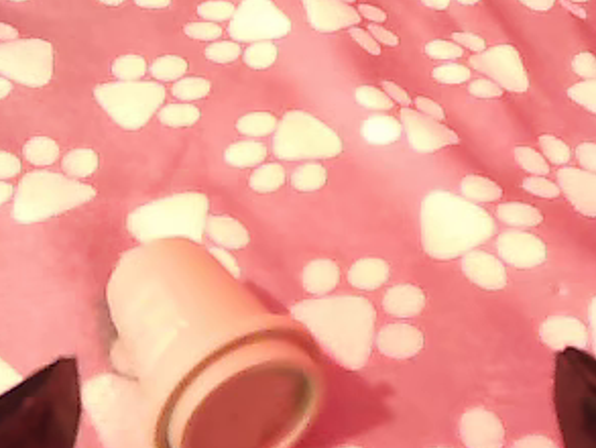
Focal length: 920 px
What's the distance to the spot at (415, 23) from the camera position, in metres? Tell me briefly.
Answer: Along the camera's viewing axis, the spot at (415, 23) is 0.295 metres out.
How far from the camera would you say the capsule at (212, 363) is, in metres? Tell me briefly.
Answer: The capsule at (212, 363) is at a depth of 0.167 metres.
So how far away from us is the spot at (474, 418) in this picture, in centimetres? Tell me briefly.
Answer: Along the camera's viewing axis, the spot at (474, 418) is 20.2 centimetres out.
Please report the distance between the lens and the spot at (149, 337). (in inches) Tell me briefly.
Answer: The camera sees the spot at (149, 337) at a depth of 6.9 inches.
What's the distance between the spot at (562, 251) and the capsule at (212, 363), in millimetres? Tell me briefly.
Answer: The 3D distance between the spot at (562, 251) and the capsule at (212, 363) comes to 108 millimetres.
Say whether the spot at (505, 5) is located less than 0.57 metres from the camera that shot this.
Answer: yes
